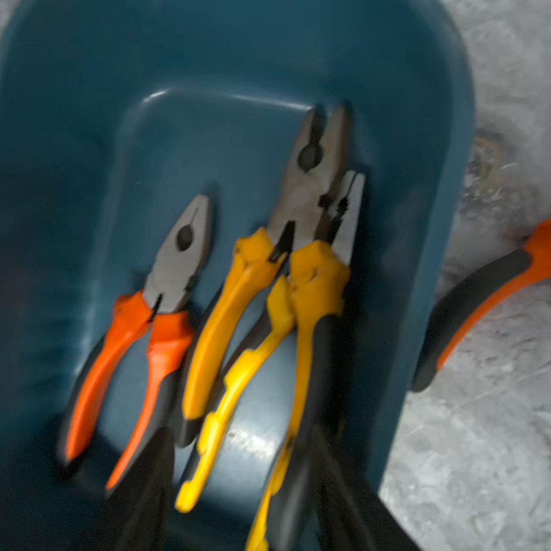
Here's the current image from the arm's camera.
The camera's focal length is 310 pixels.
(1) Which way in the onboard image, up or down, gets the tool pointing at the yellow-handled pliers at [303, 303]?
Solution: Up.
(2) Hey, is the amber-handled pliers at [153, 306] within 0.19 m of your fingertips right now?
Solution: Yes.
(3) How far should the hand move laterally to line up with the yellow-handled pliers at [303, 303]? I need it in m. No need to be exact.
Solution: Right 0.02 m.
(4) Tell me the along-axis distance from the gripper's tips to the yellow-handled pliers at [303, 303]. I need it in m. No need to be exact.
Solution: 0.04 m.
